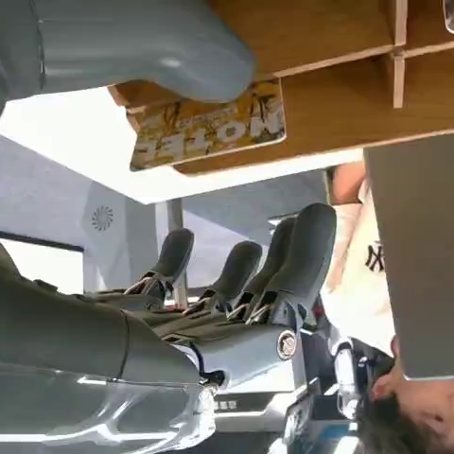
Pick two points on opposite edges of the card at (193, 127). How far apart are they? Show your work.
Real size ~ 5.4 cm
Opposite edges: (136, 140), (284, 108)
Apparent size = sqrt((284 - 136)**2 + (140 - 108)**2) = 151 px
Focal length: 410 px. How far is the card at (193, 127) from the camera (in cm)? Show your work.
Depth = focal length * real size / apparent size = 410 * 5.4 / 151 = 14.7 cm
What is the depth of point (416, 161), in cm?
30.3
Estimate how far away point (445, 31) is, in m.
0.13
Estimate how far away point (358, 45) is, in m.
0.14
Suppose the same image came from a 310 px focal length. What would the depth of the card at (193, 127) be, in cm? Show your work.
Depth = focal length * real size / apparent size = 310 * 5.4 / 151 = 11.1 cm
